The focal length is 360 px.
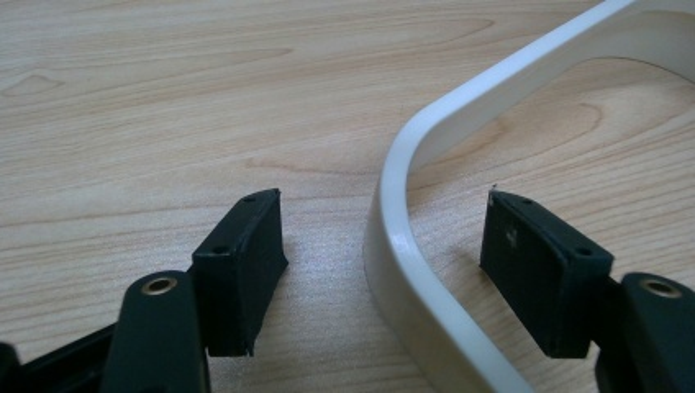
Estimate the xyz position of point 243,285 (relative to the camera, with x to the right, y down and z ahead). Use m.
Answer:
(-0.020, 0.016, 0.066)

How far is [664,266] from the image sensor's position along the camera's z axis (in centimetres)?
10.9

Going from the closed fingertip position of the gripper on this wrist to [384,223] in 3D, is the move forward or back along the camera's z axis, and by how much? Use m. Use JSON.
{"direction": "back", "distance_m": 0.042}

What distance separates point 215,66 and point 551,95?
0.462ft

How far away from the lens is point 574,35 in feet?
0.355

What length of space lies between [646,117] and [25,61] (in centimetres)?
25.5

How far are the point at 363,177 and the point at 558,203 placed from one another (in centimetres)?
6.7

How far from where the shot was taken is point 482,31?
16.7cm

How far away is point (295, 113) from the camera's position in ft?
0.449

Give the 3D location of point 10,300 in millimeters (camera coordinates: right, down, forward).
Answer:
(-93, 28, 97)

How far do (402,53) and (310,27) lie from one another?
0.147ft

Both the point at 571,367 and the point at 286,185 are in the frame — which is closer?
the point at 571,367

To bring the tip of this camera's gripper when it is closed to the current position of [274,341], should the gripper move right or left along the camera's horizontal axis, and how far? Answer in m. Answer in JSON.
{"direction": "left", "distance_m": 0.029}

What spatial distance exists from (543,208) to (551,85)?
97 mm

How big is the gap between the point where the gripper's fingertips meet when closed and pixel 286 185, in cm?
3.3

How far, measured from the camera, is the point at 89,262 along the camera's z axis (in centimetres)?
10.4

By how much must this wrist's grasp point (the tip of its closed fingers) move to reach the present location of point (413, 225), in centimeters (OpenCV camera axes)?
(1.1, 0.1, 0.1)

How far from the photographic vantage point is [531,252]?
0.235 ft

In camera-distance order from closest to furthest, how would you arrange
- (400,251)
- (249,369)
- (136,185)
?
(400,251) < (249,369) < (136,185)

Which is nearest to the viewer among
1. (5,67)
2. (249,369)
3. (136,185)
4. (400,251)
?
(400,251)

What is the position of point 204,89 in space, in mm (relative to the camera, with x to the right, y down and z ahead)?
(-58, -43, 142)

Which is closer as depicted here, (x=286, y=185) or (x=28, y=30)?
(x=286, y=185)

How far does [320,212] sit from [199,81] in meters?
0.079

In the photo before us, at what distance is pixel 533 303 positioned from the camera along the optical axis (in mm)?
71

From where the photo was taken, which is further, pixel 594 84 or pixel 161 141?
pixel 594 84

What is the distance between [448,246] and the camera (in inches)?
4.35

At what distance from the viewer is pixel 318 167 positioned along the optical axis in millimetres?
124
